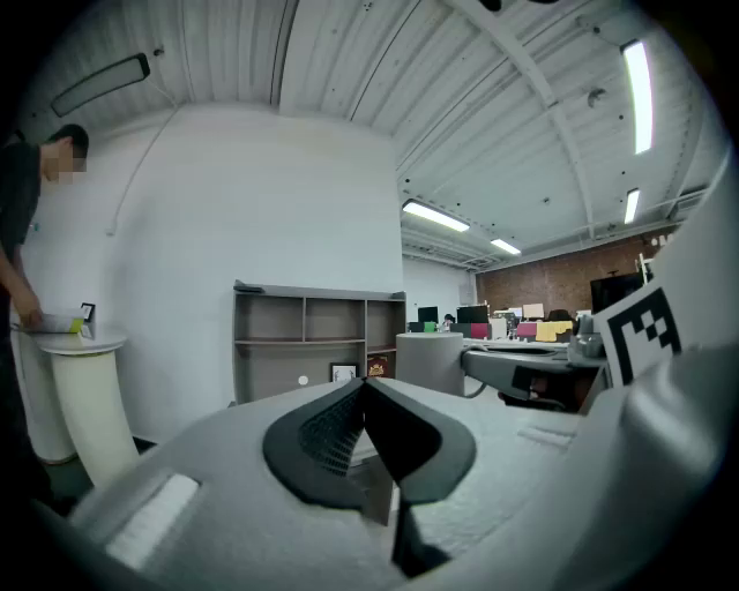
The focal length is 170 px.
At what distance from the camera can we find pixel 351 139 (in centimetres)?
116.9

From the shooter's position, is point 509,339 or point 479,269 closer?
point 509,339

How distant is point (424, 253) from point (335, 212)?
12.364 ft

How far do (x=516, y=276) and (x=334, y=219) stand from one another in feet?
17.634

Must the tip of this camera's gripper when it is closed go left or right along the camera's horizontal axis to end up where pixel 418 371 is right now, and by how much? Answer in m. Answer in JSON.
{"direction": "right", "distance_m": 0.043}

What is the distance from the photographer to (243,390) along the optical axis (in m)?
0.648

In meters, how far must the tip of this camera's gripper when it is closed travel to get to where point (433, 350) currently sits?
0.079

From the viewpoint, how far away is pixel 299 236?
3.003 ft

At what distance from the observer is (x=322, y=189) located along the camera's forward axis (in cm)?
100.5

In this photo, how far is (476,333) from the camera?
2.428 metres

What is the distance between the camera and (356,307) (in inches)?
38.96

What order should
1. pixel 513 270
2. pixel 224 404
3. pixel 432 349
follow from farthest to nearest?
1. pixel 513 270
2. pixel 224 404
3. pixel 432 349

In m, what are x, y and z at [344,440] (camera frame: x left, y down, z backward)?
(0.014, 0.085, -0.084)

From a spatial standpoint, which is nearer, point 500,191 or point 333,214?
point 333,214

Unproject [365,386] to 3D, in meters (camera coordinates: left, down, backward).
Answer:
(0.002, 0.058, -0.103)

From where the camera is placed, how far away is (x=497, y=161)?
4.984 feet

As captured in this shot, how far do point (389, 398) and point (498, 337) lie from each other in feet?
9.341

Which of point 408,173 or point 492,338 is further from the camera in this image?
point 492,338

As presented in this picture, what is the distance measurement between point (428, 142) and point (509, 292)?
463.8 centimetres

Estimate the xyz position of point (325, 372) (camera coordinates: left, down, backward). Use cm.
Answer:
(23.8, 42.1, -87.8)

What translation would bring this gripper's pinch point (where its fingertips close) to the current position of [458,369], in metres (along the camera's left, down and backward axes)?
(-0.086, 0.026, -0.053)

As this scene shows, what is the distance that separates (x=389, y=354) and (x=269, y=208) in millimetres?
1112

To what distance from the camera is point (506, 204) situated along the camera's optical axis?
2283 mm

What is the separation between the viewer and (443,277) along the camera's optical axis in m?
4.806

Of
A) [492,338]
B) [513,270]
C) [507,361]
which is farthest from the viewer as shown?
[513,270]

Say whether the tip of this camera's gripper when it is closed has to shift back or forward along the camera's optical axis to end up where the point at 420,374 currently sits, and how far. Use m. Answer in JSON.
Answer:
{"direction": "forward", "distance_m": 0.056}

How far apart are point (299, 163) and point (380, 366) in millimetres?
1406
